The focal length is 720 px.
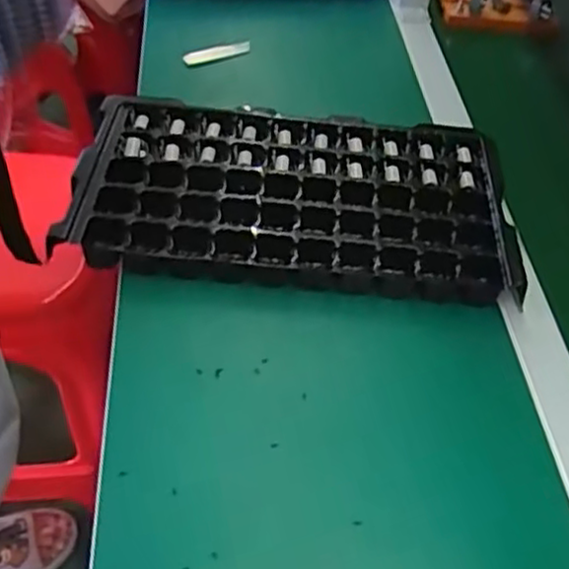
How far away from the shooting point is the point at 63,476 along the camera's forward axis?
1039mm

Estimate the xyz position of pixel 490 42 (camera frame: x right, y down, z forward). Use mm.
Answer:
(255, -299, 890)

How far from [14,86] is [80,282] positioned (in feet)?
1.37

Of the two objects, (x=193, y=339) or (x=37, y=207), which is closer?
(x=193, y=339)

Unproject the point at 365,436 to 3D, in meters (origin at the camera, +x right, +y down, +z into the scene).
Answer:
(0.054, 0.102, 0.479)

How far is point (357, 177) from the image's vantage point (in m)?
0.62

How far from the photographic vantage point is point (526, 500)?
1.544 feet

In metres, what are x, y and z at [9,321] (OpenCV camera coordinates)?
(-0.320, 0.044, 0.840)

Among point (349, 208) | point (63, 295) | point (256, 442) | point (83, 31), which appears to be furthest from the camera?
point (83, 31)

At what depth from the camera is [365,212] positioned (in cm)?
59.4

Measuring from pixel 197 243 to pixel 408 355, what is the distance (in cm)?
18.3

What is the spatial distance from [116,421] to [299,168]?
0.28 meters

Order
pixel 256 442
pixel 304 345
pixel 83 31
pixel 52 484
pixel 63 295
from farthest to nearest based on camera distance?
1. pixel 83 31
2. pixel 52 484
3. pixel 63 295
4. pixel 304 345
5. pixel 256 442

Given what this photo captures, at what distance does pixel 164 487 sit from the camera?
17.53 inches

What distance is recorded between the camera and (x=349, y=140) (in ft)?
2.14

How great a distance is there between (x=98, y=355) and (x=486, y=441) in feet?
1.72

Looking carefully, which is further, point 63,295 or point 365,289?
point 63,295

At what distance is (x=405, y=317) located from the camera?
1.797 feet

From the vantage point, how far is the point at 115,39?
1.27 m

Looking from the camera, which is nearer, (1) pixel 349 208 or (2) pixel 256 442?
(2) pixel 256 442

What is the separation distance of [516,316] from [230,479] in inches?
10.02

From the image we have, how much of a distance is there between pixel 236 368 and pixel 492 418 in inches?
7.23

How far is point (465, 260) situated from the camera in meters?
0.56
